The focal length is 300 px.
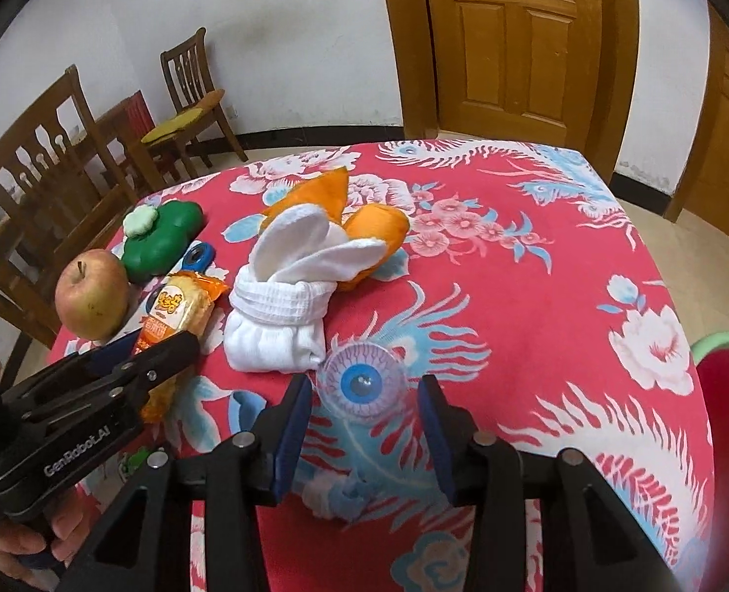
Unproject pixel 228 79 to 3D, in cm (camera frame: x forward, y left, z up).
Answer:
(129.9, 79.2, 126.8)

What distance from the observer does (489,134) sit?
1.290 meters

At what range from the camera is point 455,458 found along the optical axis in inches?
2.81

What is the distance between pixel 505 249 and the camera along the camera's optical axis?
168 millimetres

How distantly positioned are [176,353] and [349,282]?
0.322 ft

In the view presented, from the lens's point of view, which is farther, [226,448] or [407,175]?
[407,175]

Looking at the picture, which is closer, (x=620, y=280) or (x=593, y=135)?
(x=620, y=280)

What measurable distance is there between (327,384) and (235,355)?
0.145 ft

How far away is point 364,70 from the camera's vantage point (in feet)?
3.551

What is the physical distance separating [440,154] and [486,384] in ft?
0.682

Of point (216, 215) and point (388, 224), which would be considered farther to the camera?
point (216, 215)

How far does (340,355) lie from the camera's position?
132 mm

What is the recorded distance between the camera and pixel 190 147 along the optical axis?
1.661 metres

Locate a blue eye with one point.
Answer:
[364, 382]

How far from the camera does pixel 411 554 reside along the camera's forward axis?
0.279 feet

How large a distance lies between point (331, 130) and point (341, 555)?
65.67 inches

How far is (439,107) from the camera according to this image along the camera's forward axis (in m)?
1.324

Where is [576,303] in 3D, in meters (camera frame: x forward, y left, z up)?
(0.137, -0.116, -0.003)
